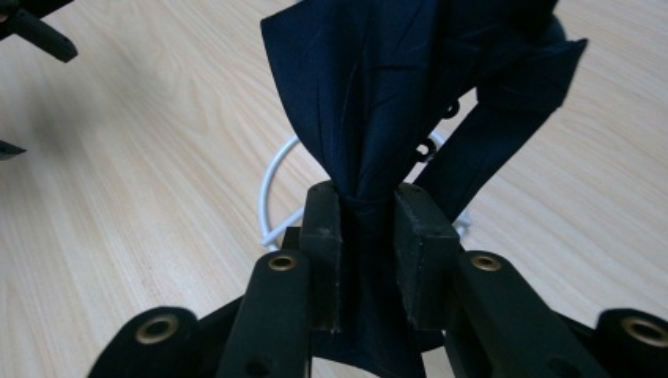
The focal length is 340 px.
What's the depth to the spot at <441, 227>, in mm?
About 76 millimetres.
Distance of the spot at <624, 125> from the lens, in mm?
About 223 millimetres.
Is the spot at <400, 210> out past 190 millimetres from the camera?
No.
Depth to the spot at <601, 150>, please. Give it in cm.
About 21.8 centimetres.
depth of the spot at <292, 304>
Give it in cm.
About 5.9 centimetres.
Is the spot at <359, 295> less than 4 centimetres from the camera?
No.
